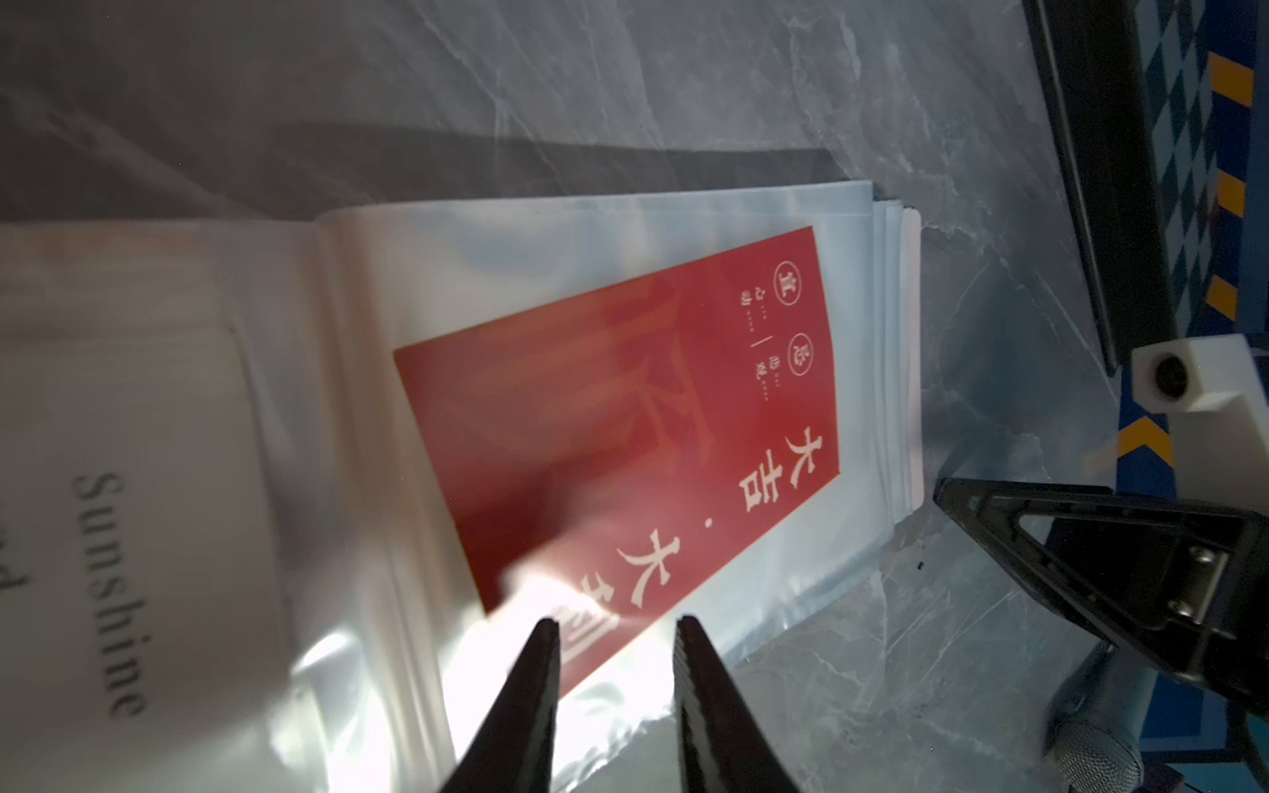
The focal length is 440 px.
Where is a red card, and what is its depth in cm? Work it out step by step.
Location: (628, 419)
Edge pixels: (602, 289), (691, 590)
Apparent size = √((691 − 602)² + (590 − 289)²) = 314 px
Physical size ≈ 9.2 cm
Distance = focal length × physical size ÷ apparent size = 440 × 9.2 ÷ 314 = 12.9 cm
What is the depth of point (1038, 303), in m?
0.297
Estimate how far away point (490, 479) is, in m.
0.104
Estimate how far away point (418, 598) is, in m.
0.102
